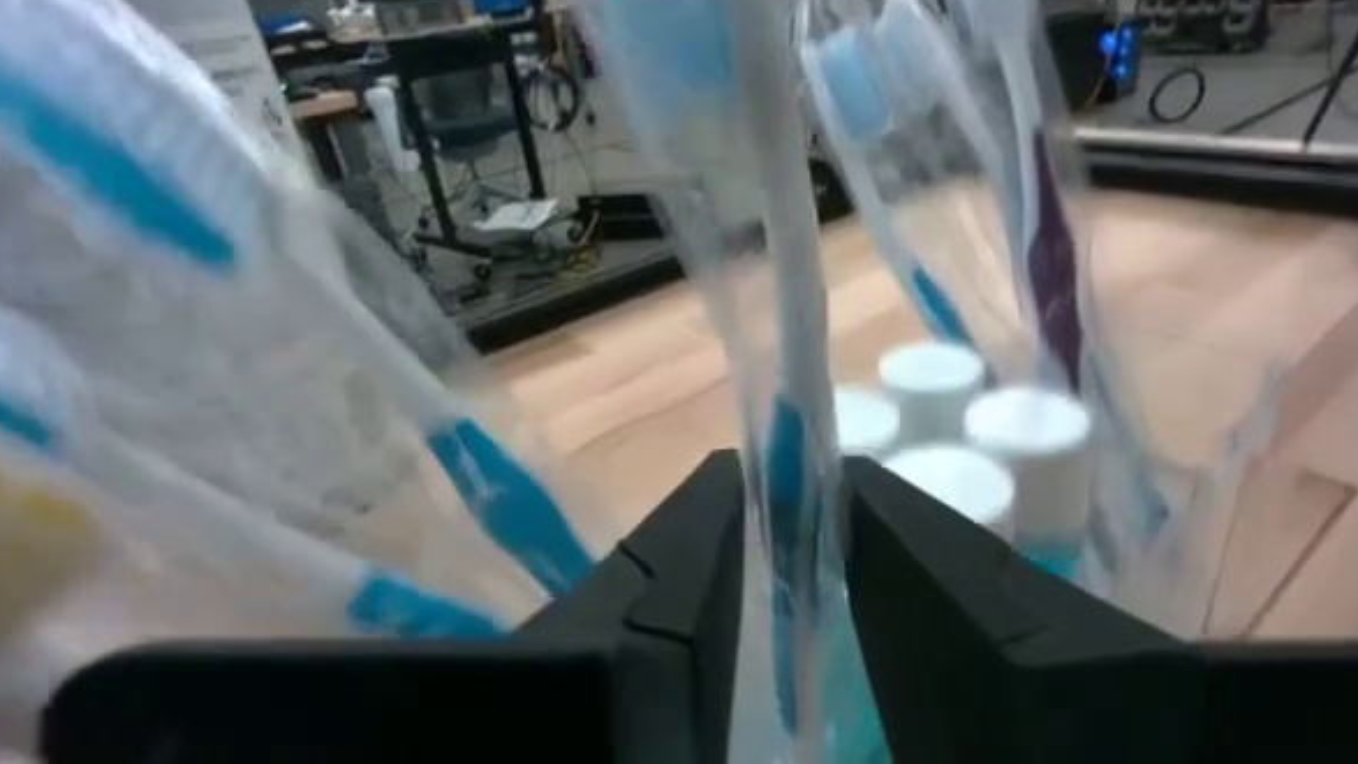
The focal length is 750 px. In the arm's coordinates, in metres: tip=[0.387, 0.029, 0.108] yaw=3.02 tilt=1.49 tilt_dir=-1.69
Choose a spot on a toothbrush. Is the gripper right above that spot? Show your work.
Toothbrush: at (33, 408)
Spot straight below the gripper: below the image
Gap right in the image: about -0.070 m
Gap up in the image: about -0.035 m (measured parallel to the ground, though from here the point appears above the landing spot)
Image right, in the arm's axes = (cos(yaw), sin(yaw)) = (cos(3.02), sin(3.02)) = (-0.993, 0.121)
Image up, in the arm's axes = (-sin(yaw), cos(yaw)) = (-0.121, -0.993)
Move = gap right * image right + gap up * image up = -0.070 * (-0.993, 0.121) + (-0.035) * (-0.121, -0.993) = (0.074, 0.026) m
New position = tip + move = (0.387, 0.029) + (0.074, 0.026) = (0.461, 0.055) m
Distance to move = sqrt(0.074^2 + 0.026^2) = 0.078 m
Lined up (within 0.02 m)? 0.078 >= 0.02, so no
